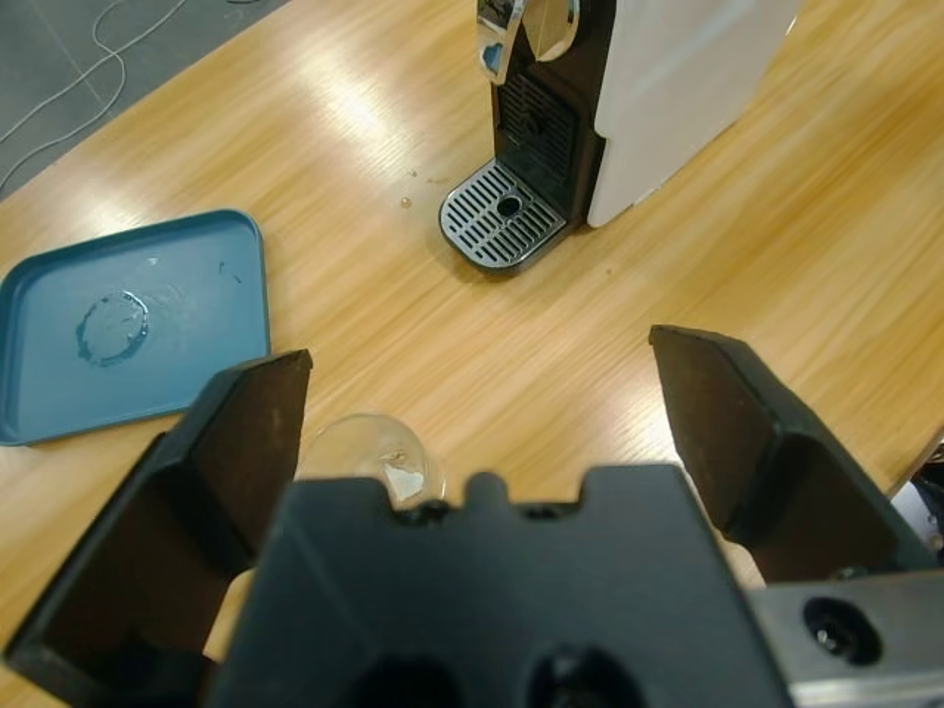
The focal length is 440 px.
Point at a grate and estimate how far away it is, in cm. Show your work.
Position in the image: (493, 217)
Edge pixels: (464, 254), (528, 189)
Size in pixels = √((528 − 464)² + (254 − 189)²) = 91 px
True size ≈ 7.3 cm
Distance = focal length × true size ÷ size in pixels = 440 × 7.3 ÷ 91 = 35.3 cm
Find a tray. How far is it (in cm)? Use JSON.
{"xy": [120, 323], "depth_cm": 36.0}
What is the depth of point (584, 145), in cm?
26.1
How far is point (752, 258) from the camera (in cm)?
33.8
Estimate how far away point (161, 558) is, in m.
0.07
